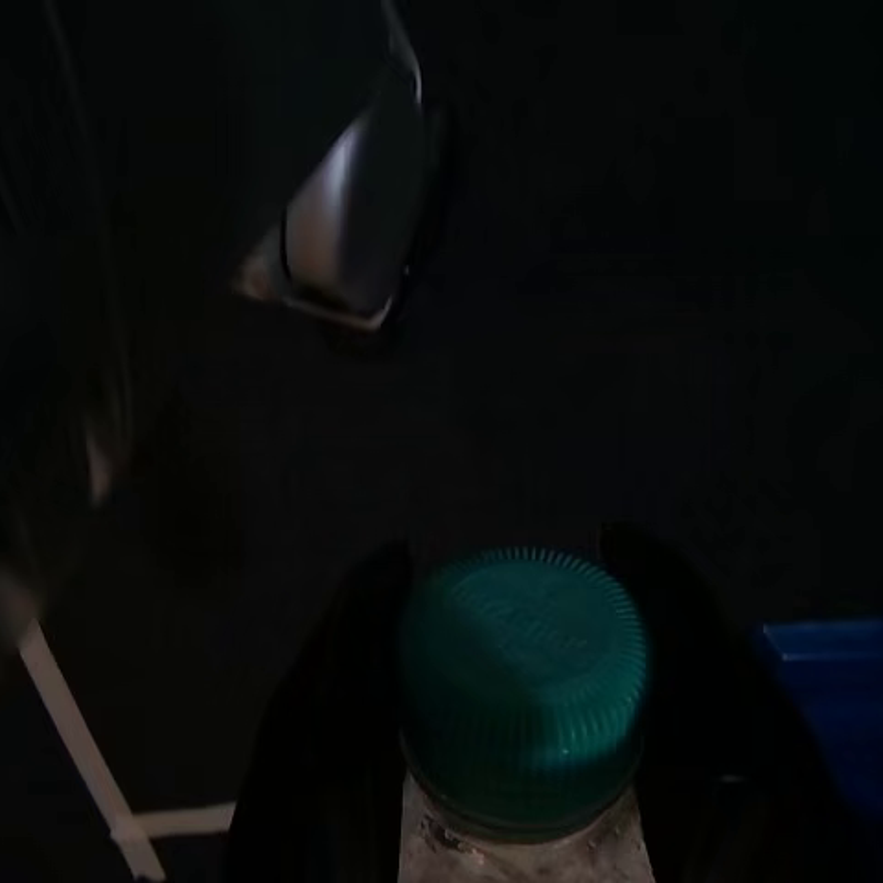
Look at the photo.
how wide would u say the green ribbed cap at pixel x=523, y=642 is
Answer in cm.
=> 2.3 cm
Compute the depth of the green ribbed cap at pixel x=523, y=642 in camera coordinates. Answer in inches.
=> 2.9 in
